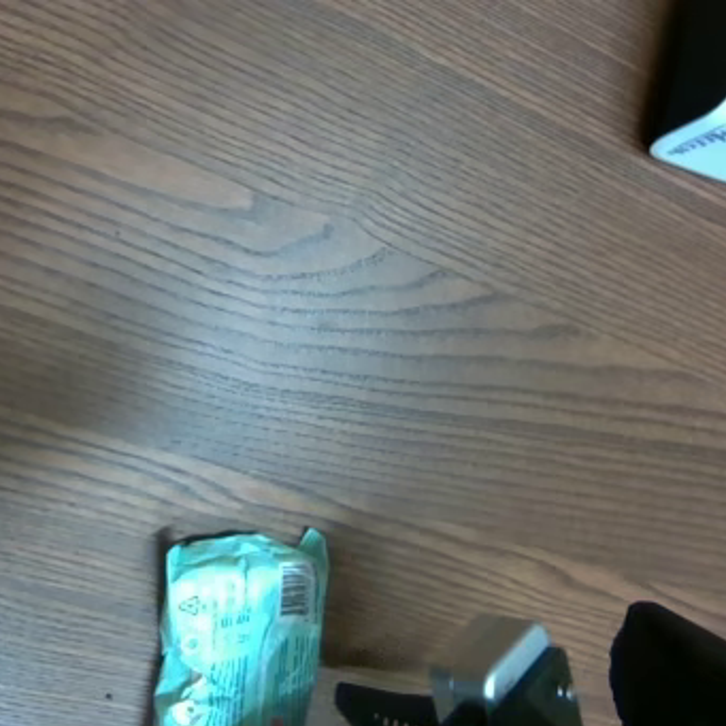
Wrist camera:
To grasp the green packet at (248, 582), the jaws have to slide left.
The gripper's remaining advance to be level with the green packet is 164 mm.
